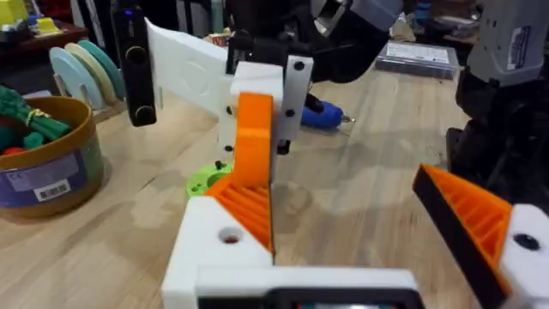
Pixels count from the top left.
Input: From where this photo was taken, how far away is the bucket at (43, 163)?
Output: 0.325 metres.
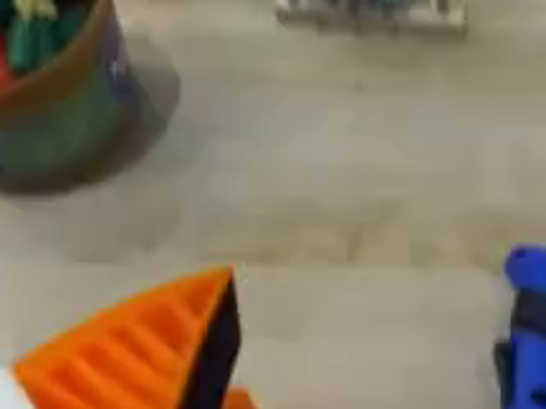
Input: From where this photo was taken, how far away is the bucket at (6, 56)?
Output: 0.557 metres.
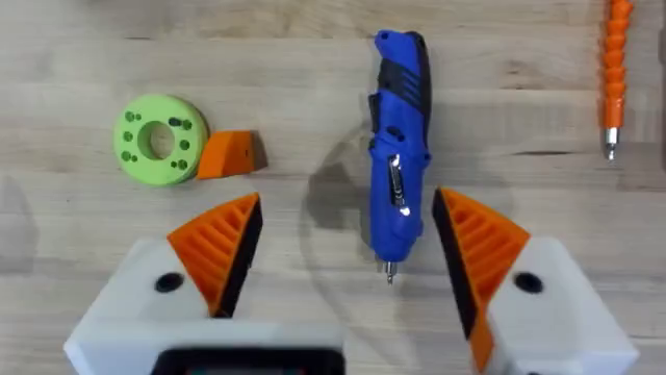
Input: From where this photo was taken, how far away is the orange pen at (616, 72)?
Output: 0.331 metres.
